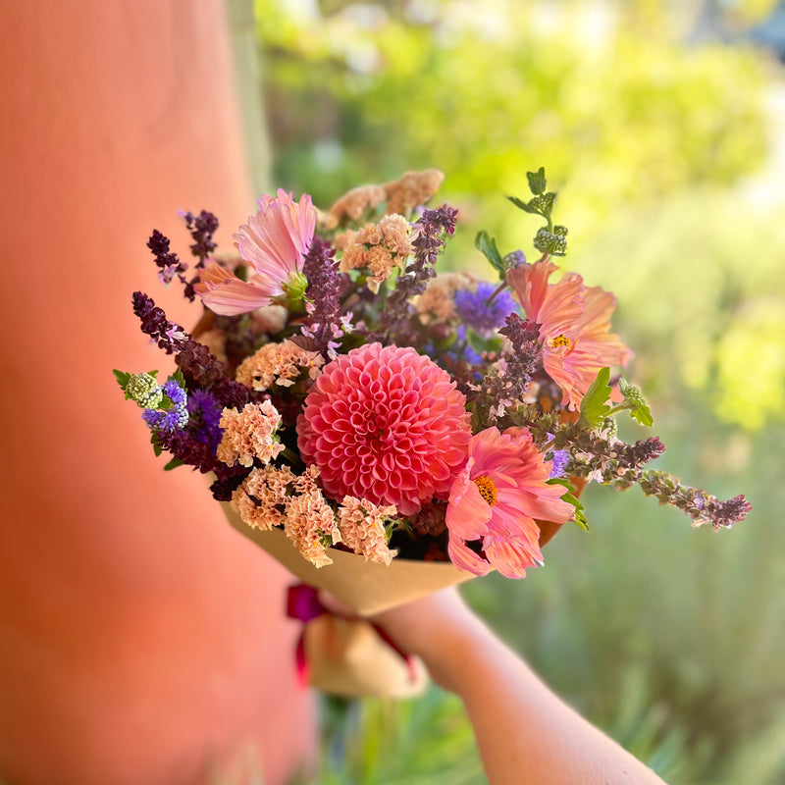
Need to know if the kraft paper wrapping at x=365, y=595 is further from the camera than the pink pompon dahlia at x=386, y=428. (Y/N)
Y
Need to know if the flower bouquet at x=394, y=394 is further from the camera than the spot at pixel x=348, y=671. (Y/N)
N
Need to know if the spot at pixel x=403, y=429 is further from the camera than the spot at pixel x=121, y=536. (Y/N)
N
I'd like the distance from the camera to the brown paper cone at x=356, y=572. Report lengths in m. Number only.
0.58
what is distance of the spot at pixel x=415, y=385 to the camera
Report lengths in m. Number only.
0.51
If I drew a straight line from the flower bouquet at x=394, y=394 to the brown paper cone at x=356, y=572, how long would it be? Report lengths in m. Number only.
0.13
